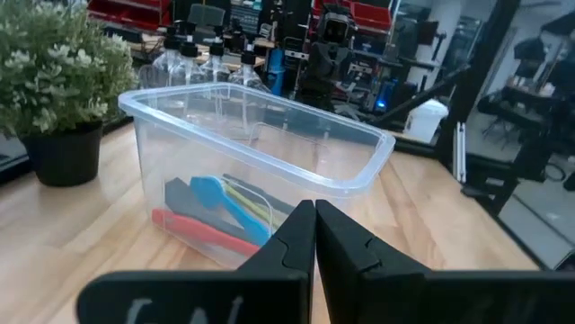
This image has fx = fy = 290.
The camera is separated from pixel (38, 293) by 24 cm.
A string stretched from pixel (480, 195) to pixel (38, 293) would measure 70 cm.
The distance from the camera to pixel (54, 134) is 33 cm.
Seen from the camera, of pixel (322, 69) and pixel (125, 16) the further one is pixel (125, 16).
Comparing pixel (480, 195) with pixel (460, 132), the object at greater depth is pixel (460, 132).
From the viewpoint of this photo, pixel (58, 78) is 29 cm away.
Pixel (58, 78) and pixel (460, 132) sit about 77 cm from each other.
